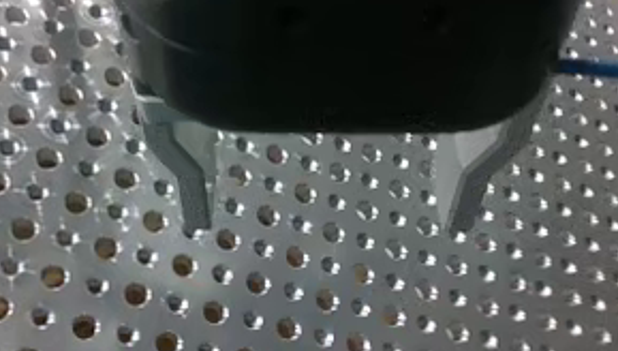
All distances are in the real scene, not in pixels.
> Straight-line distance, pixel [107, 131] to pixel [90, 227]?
4.0 centimetres
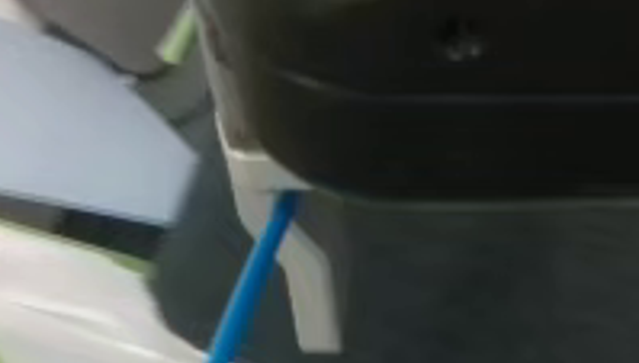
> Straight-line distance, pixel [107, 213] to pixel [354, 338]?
30.3 centimetres
